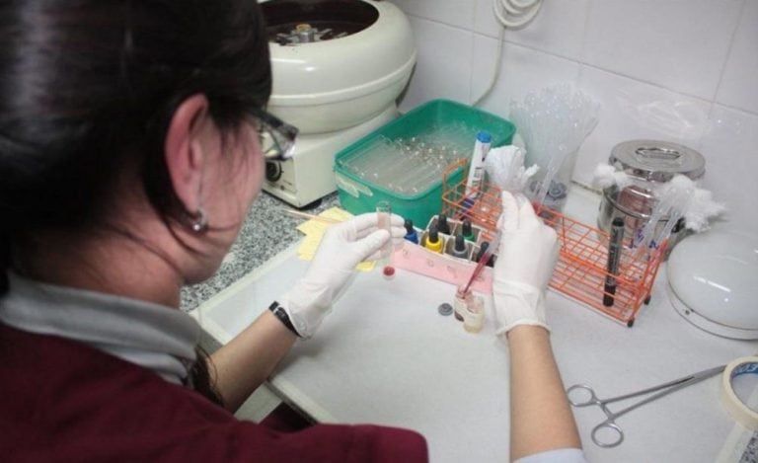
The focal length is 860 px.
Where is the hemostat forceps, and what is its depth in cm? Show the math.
Position in the image: (591, 399)
Endpoints: (569, 403), (725, 365)
Size in pixels = √((725 - 569)² + (403 - 365)²) = 161 px
True size ≈ 16.5 cm
Depth = focal length · true size / size in pixels = 860 · 16.5 / 161 = 88.1 cm
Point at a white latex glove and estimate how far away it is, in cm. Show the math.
Position in the image: (522, 266)
Endpoints: (519, 324), (524, 197)
Size in pixels = √((524 - 519)² + (324 - 197)²) = 127 px
True size ≈ 13.9 cm
Depth = focal length · true size / size in pixels = 860 · 13.9 / 127 = 94.1 cm
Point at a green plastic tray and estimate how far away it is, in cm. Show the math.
Position in the image: (411, 127)
Endpoints: (341, 204), (492, 114)
Size in pixels = √((492 - 341)² + (204 - 114)²) = 176 px
True size ≈ 23.5 cm
Depth = focal length · true size / size in pixels = 860 · 23.5 / 176 = 114.8 cm
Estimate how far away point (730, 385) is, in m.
0.864
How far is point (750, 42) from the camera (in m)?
0.945
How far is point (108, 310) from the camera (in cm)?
67.4
